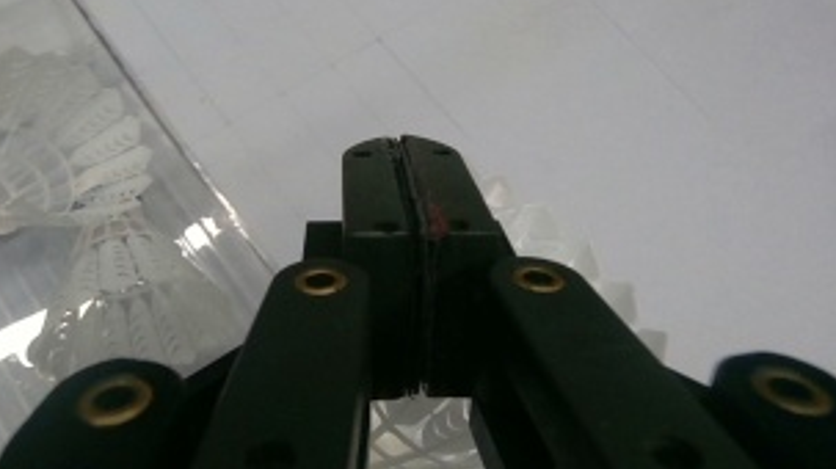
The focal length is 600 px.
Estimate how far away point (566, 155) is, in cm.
29.5
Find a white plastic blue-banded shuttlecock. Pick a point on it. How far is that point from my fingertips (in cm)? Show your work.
Where the fingertips would meet: pixel (391, 201), depth ≈ 10.8 cm
White plastic blue-banded shuttlecock: pixel (53, 155), depth ≈ 21.1 cm
Forward = object depth - fingertip depth = 21.1 - 10.8 = 10.3 cm
Right of the fingertips ≈ -11.5 cm
Down from the fingertips ≈ -2.1 cm
Straight-line distance = sqrt(forward^2 + right^2 + down^2) = sqrt(10.3^2 + (-11.5)^2 + (-2.1)^2) = 15.6 cm
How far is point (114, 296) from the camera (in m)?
0.18
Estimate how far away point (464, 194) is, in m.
0.10
